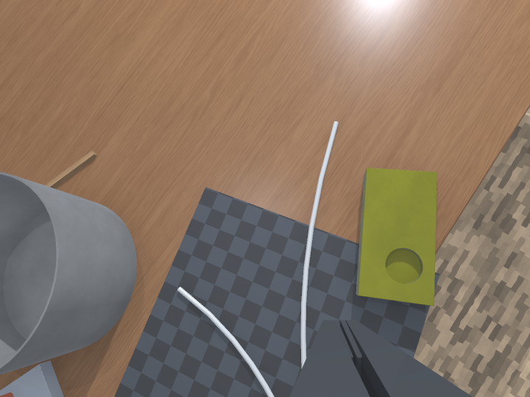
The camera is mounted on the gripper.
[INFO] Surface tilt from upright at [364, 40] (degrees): 90 deg
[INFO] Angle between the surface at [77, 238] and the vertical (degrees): 0 deg
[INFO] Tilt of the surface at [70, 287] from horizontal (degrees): 90 deg
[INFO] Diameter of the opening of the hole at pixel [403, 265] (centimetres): 4 cm
